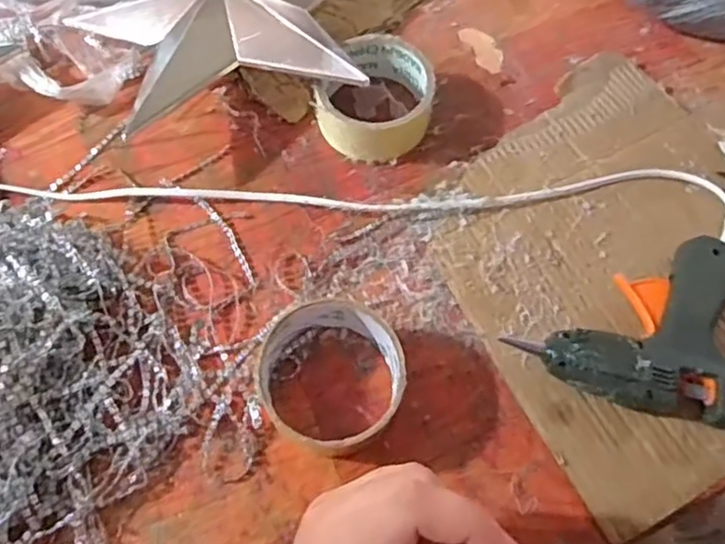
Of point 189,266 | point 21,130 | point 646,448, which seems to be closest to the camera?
point 646,448

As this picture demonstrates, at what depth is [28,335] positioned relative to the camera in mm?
373

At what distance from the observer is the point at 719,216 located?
0.434m

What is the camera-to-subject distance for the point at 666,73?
502mm

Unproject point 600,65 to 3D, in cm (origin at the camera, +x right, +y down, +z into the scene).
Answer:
(18.7, -16.5, 49.7)

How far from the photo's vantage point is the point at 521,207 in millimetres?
446

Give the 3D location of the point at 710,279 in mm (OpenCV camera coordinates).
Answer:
(209, 2, 399)

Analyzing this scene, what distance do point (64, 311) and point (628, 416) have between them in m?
0.347

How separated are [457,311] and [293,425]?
126 millimetres

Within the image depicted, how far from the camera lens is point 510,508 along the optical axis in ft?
1.240

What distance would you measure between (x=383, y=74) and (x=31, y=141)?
28.0 cm

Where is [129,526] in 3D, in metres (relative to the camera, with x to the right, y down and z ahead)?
(-0.134, 0.142, 0.373)

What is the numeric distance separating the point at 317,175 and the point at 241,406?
17.2 cm

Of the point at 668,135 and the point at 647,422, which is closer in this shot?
the point at 647,422

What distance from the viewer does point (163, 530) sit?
373 millimetres

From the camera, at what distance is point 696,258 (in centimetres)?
40.7

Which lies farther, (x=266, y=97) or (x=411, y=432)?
(x=266, y=97)

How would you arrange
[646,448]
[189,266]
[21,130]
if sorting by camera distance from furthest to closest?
[21,130]
[189,266]
[646,448]

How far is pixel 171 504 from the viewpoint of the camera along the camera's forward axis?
37.8 cm

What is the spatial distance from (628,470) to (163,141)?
0.379 metres

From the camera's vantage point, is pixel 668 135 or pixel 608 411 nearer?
pixel 608 411

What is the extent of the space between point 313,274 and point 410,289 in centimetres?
6.5

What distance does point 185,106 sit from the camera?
48.6 cm
